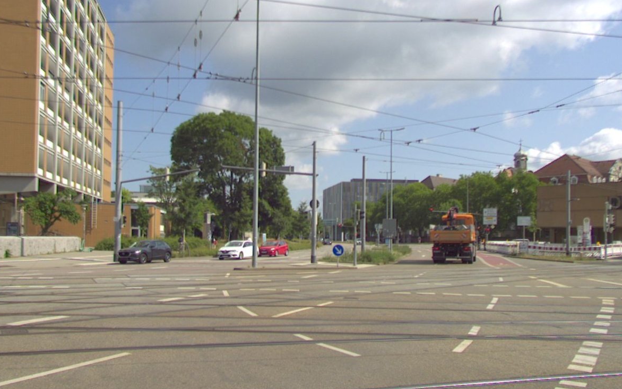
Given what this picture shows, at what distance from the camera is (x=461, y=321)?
10975 millimetres

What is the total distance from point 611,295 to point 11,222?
57.9 m

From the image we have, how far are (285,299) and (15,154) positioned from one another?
164 ft

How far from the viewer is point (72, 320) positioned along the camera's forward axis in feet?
32.7

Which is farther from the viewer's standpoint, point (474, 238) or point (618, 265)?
point (618, 265)

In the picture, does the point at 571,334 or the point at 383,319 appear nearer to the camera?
the point at 571,334

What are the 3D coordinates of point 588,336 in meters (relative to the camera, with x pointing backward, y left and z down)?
(-9.64, -4.80, 2.41)

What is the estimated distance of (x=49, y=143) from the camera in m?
60.1

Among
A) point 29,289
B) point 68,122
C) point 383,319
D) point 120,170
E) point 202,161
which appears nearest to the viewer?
point 383,319

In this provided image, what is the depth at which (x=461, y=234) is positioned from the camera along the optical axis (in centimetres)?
3388

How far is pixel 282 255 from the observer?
155ft

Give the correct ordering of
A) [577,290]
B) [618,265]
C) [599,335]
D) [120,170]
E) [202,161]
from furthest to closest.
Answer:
[202,161], [618,265], [120,170], [577,290], [599,335]

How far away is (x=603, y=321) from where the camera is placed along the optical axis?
11.5 meters

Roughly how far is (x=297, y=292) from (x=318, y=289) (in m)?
1.18

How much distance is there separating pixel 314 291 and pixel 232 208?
2281 inches

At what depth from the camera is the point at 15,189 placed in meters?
53.5

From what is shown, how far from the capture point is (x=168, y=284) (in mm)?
18407

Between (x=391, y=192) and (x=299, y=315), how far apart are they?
1692 inches

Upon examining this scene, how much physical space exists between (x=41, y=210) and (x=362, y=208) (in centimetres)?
3463

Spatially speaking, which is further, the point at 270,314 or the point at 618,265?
the point at 618,265

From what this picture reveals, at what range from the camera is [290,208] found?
79.1m

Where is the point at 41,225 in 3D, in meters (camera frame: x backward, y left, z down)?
(-51.90, 27.67, 3.00)

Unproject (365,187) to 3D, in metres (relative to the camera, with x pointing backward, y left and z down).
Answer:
(-37.87, -3.75, -0.43)
